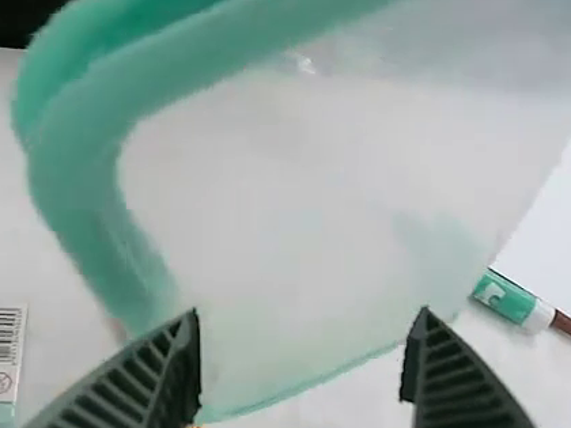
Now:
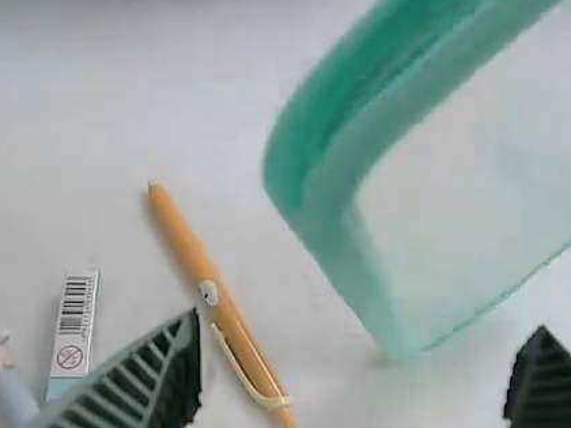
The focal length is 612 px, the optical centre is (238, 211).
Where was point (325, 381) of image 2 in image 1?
[242, 422]
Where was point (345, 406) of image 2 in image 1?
out of view
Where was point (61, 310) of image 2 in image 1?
out of view
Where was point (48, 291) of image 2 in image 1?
out of view
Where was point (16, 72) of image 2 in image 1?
out of view
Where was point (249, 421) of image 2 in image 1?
out of view
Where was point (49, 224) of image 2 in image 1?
out of view
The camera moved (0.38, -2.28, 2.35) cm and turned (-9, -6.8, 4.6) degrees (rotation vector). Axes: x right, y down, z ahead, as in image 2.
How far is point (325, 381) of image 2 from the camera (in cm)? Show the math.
Same point in image 1: (242, 422)
Lens distortion: small
Without the rotation = (242, 422) rotated by (9, 6.8, -4.6) degrees = (326, 317)
Shift in y = 317 - 381 = -64 px
Pixels from centre = 317 - 211 = 106 px
Depth = (focal length · move down - pixels from centre · move ahead) / shift = (612 · (-2.28) - 106 · 2.35) / (-64) = (-1395.36 - 249.1) / (-64) = -1644.46 / (-64) = 25.7 cm
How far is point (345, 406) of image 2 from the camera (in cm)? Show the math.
Same point in image 1: out of view, so can't triangulate
Depth by eye ≈ 24.7 cm
